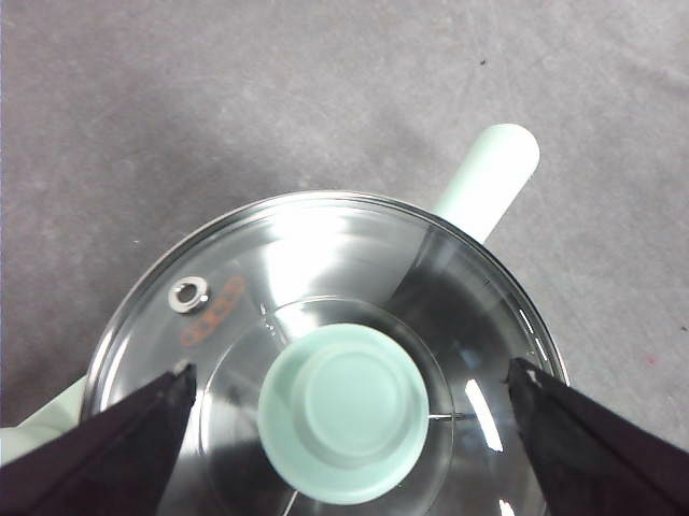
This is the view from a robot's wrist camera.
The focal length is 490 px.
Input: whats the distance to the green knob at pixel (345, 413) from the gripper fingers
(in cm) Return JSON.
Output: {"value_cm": 1}
